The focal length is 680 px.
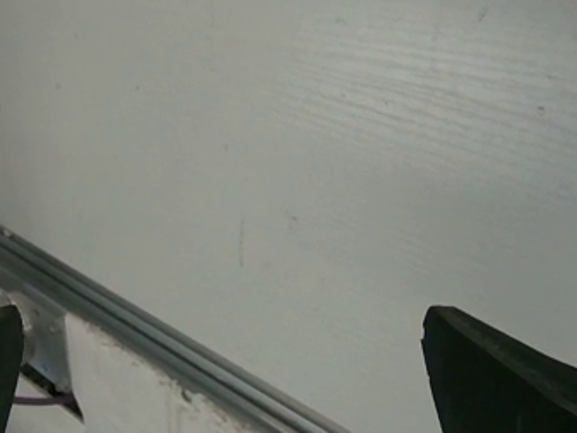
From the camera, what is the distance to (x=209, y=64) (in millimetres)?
350

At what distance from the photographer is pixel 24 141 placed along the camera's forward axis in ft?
1.635

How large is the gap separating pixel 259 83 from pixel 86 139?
16.7 centimetres

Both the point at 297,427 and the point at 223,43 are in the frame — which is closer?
the point at 223,43

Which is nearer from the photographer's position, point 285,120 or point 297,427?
point 285,120

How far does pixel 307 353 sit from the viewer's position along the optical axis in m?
0.376

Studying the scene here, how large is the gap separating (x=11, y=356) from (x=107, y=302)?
368 millimetres

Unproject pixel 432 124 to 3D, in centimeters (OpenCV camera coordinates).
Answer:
(5.8, -3.8, 28.2)

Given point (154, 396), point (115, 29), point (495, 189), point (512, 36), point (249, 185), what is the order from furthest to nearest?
1. point (154, 396)
2. point (115, 29)
3. point (249, 185)
4. point (495, 189)
5. point (512, 36)

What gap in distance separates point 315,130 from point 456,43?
81 mm

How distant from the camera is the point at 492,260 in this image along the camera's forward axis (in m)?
0.285

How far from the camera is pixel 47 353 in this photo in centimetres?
57.3

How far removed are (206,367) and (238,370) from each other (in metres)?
0.031

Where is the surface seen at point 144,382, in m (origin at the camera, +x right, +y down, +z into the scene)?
(-0.107, 0.123, 0.490)

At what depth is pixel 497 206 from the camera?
27.5 centimetres

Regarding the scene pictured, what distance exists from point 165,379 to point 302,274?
6.66 inches

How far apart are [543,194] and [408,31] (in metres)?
0.082

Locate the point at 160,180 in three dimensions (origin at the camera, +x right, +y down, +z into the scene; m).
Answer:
(-0.079, -0.022, 0.409)

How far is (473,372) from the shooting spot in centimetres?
12.2

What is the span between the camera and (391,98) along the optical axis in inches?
11.42

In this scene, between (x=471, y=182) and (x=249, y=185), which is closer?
(x=471, y=182)

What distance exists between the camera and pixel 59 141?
1.535 ft

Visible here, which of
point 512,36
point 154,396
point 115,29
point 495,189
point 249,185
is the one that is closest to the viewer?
point 512,36
